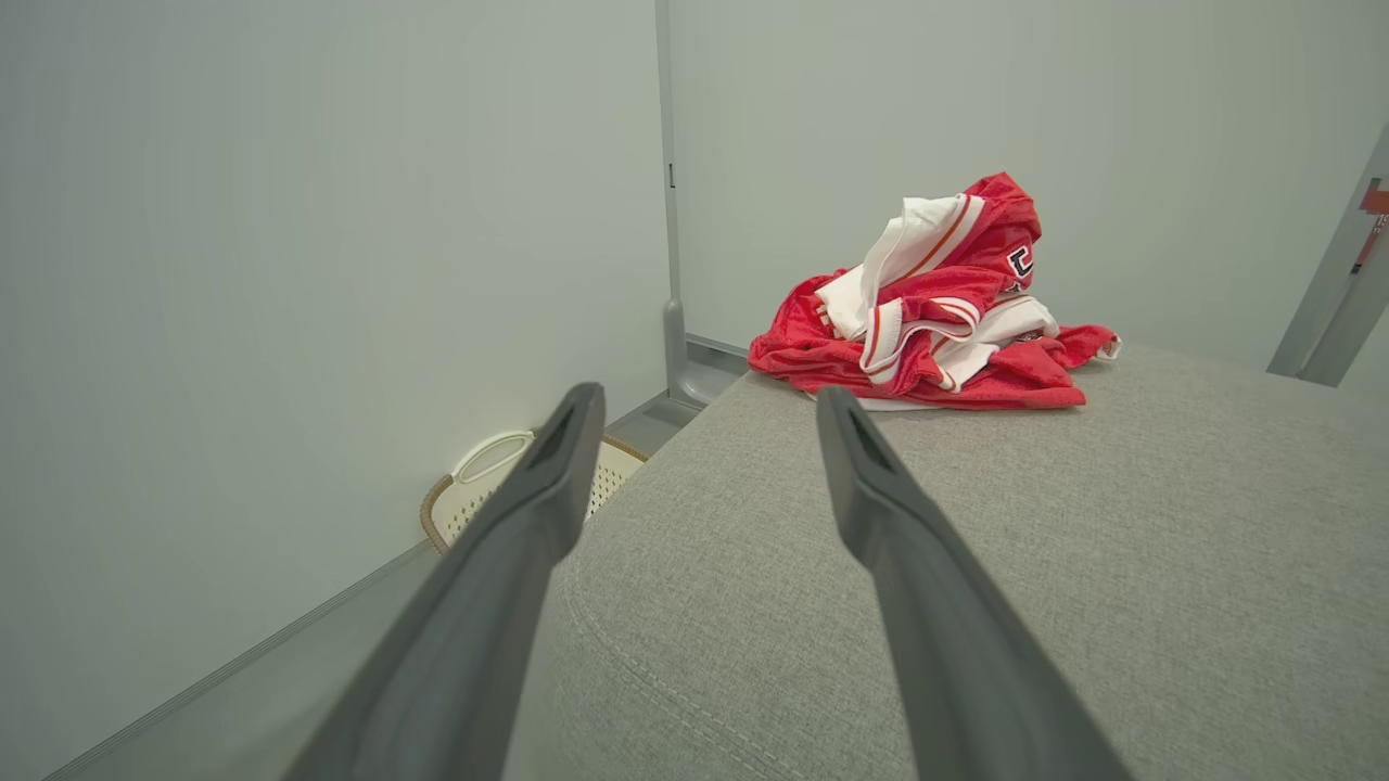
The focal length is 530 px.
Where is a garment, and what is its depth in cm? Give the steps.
Pixel: (924, 329)
Edge pixels: (935, 199), (935, 405)
Apparent span = 405 - 199 = 206 px
True span: about 14.9 cm
Depth = focal length * true span / apparent span = 530 * 14.9 / 206 = 38.3 cm
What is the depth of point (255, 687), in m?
0.512
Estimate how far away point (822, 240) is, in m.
0.903
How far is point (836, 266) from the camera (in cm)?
90.7
